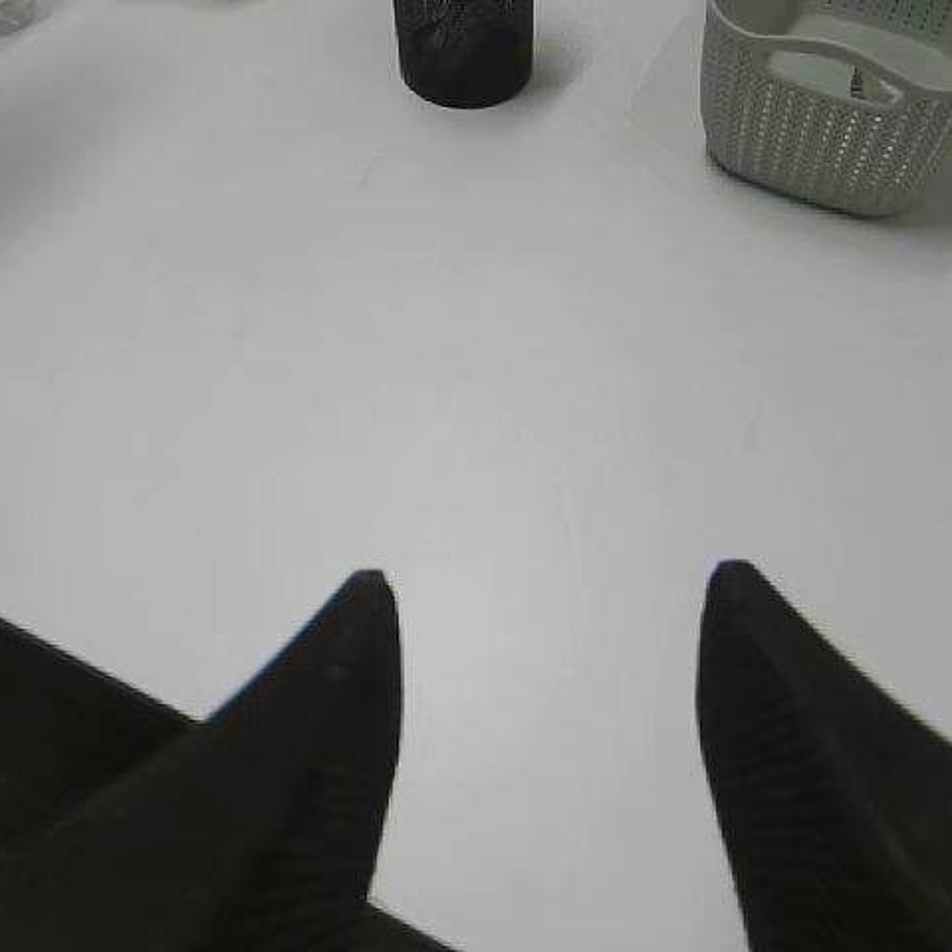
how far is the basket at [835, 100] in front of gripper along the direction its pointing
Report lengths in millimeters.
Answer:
The forward distance from the fingertips along the approach axis to the basket at [835, 100] is 380 mm.
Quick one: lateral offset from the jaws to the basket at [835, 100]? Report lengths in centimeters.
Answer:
The lateral shift required before the jaws line up with the basket at [835, 100] is 13.9 cm right.
